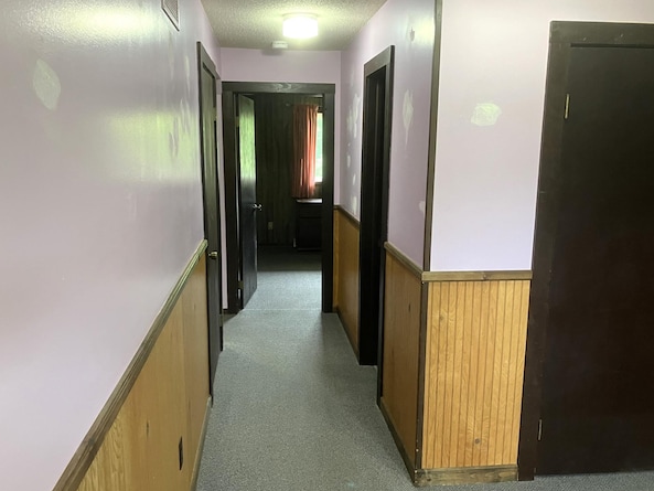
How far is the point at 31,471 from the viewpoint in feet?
2.56

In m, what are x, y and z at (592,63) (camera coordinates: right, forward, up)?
(1.08, 2.31, 0.74)

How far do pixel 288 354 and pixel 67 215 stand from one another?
324cm

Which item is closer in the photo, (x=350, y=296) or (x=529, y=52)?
(x=529, y=52)

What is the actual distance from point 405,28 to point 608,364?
1835 millimetres

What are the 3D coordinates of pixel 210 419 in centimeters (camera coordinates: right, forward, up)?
(-65, 312, -97)

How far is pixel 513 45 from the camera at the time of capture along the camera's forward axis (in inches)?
89.4

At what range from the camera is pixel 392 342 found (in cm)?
306

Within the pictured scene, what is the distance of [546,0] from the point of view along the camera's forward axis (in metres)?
2.25

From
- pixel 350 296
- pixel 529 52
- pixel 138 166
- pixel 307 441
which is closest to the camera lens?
pixel 138 166

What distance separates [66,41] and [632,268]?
2.39 meters

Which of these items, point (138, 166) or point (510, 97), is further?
point (510, 97)

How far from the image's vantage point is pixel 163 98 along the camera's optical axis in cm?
191

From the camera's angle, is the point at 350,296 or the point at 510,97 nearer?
the point at 510,97

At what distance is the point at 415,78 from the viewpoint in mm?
2546

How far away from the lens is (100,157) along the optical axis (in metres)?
1.15

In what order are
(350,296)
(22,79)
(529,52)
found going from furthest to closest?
(350,296) → (529,52) → (22,79)

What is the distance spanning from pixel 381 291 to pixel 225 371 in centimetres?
124

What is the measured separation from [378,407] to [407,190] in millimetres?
1357

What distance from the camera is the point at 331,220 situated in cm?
500

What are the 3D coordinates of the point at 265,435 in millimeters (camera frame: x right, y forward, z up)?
(-327, 2965, -1004)

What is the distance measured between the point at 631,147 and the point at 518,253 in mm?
637

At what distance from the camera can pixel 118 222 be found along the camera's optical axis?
1273mm
